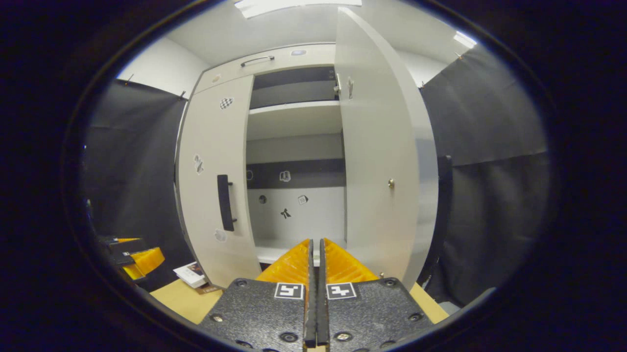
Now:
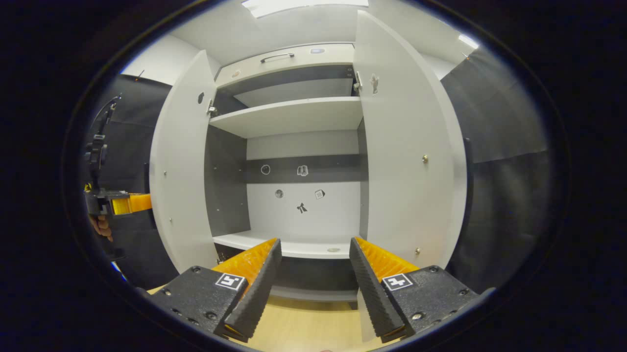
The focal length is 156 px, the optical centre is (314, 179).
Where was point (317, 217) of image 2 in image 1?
[300, 223]
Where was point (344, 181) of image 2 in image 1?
[327, 187]
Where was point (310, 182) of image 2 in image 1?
[294, 188]
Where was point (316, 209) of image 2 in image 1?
[300, 214]
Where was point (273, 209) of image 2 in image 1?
[257, 215]
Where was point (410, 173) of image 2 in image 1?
[380, 192]
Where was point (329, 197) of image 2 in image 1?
[313, 203]
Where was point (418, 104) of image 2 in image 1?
[390, 113]
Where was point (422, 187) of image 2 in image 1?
[391, 211]
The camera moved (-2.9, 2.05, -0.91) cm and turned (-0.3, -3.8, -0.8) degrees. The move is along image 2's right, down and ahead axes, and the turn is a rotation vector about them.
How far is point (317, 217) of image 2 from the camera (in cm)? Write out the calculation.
Match in image 1: (300, 223)
Lens distortion: too large to triangulate
Depth ≈ 65.2 cm
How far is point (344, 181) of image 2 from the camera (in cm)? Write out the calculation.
Match in image 1: (327, 187)
Lens distortion: small
Without the rotation = (327, 187) rotated by (0.3, 3.8, 0.8) degrees = (337, 186)
Parallax in x = 337 − 344 = -7 px, too small to triangulate
Depth ≈ 62.4 cm
